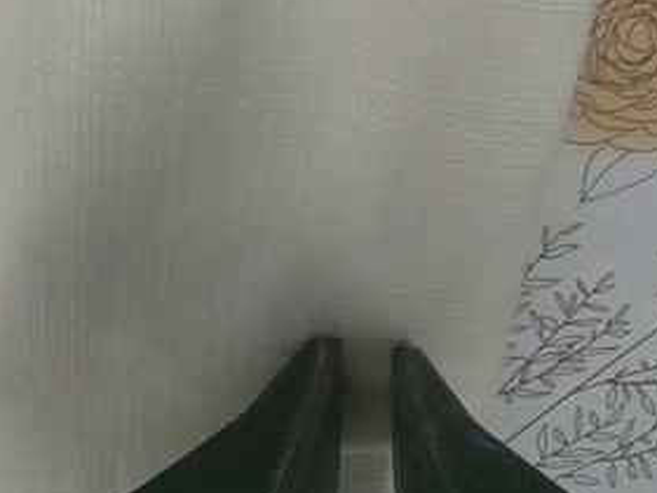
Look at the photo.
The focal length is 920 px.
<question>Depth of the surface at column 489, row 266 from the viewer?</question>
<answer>15.6 cm</answer>
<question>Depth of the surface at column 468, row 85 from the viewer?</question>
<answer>14.3 cm</answer>
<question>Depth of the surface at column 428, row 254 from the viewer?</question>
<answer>15.5 cm</answer>
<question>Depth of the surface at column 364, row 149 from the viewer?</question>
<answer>14.7 cm</answer>
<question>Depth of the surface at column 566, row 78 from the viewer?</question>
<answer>14.0 cm</answer>
